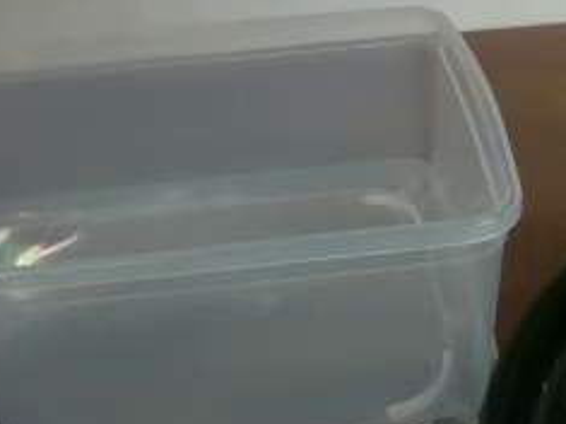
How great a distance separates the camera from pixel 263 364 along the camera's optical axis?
283 millimetres

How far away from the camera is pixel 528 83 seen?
0.521 m

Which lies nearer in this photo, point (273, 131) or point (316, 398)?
point (316, 398)

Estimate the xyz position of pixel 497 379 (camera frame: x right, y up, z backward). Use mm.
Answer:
(81, -63, -293)

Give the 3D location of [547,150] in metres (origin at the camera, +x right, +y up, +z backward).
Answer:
(0.159, 0.036, -0.450)

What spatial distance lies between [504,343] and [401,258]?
12.4cm

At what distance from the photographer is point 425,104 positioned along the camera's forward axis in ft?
1.296

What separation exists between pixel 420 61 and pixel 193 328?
7.29 inches

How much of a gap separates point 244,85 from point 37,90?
0.339 feet

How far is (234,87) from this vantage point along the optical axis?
0.403 metres

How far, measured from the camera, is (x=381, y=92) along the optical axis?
1.304 feet

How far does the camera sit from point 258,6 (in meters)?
0.604

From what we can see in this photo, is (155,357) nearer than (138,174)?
Yes

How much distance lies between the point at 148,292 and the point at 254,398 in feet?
0.230

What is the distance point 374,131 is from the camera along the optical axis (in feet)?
1.360

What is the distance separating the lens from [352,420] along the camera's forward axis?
29.6cm

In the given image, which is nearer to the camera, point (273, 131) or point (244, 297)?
point (244, 297)

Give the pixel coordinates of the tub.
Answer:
(99,258)
